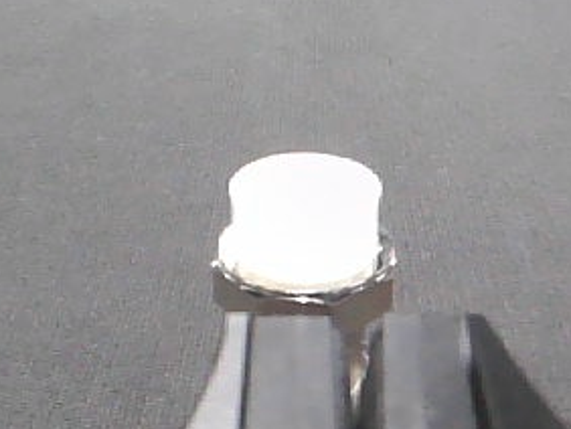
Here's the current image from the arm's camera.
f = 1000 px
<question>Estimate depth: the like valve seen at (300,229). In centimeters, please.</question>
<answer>That's 25.2 cm.</answer>
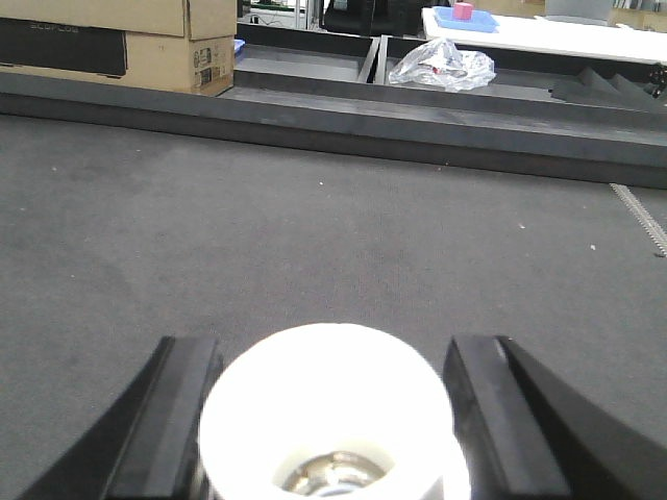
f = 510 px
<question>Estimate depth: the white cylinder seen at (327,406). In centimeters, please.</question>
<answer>That's 11.9 cm.</answer>
